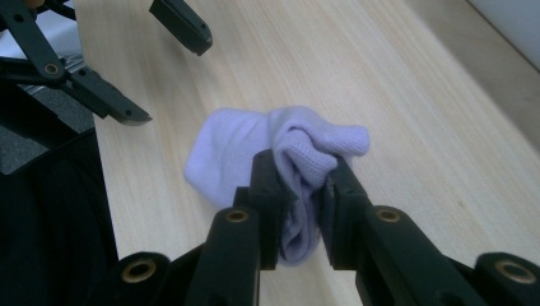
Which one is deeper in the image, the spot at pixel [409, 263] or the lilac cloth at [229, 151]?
the lilac cloth at [229, 151]
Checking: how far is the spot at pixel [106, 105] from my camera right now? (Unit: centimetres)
approx. 14.4cm
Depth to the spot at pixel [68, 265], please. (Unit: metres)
approx. 0.261m
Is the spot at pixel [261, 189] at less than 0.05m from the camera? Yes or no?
no
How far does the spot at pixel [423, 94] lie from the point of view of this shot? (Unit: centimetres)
approx. 16.5cm
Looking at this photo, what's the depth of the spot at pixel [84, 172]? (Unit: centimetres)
approx. 33.5cm
